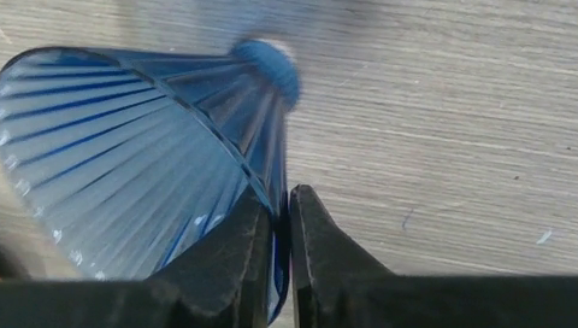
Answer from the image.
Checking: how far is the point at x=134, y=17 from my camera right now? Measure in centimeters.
The point at x=134, y=17 sits about 19.2 centimeters away.
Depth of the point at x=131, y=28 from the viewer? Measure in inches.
Looks like 7.7 inches.
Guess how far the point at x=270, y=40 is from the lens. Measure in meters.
Around 0.189 meters.
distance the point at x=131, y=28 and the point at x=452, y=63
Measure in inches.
About 4.7 inches apart.
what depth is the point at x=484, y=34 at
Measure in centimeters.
Roughly 17.5 centimeters.
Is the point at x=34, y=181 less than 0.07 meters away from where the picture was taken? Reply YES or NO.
NO
